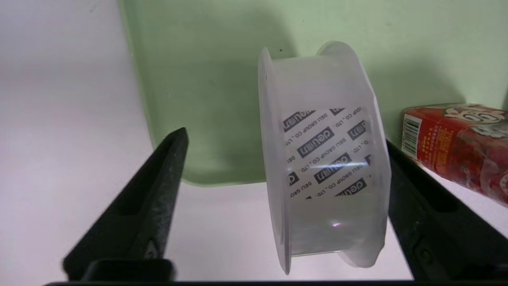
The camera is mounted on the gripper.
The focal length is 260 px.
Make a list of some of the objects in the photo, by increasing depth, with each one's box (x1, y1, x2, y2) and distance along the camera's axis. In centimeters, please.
1. red snack package: [402, 103, 508, 206], 12.9 cm
2. green tray: [119, 0, 508, 186], 16.1 cm

